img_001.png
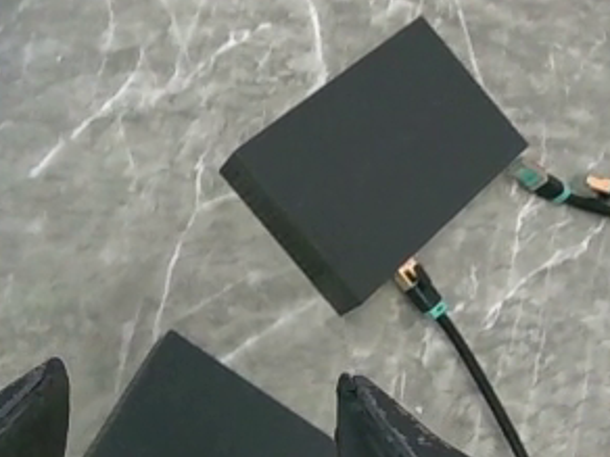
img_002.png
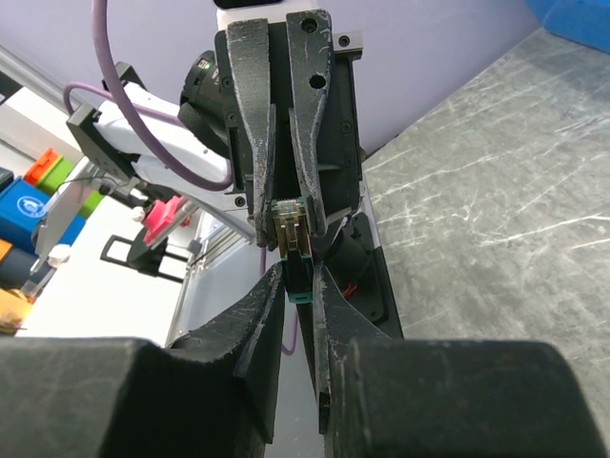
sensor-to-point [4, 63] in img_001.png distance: 400 mm.
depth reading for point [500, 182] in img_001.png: 507 mm.
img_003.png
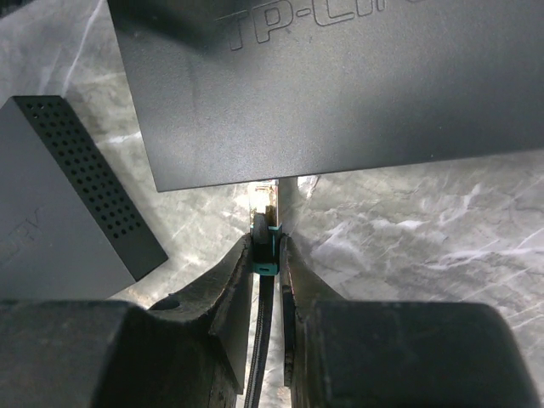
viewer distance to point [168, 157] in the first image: 420 mm.
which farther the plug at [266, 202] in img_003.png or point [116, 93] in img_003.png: Point [116, 93] in img_003.png.
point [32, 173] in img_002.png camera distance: 2543 mm.
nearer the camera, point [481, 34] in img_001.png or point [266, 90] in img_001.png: Point [266, 90] in img_001.png.
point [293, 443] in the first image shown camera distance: 368 mm.
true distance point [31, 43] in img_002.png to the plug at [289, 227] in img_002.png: 681 mm.
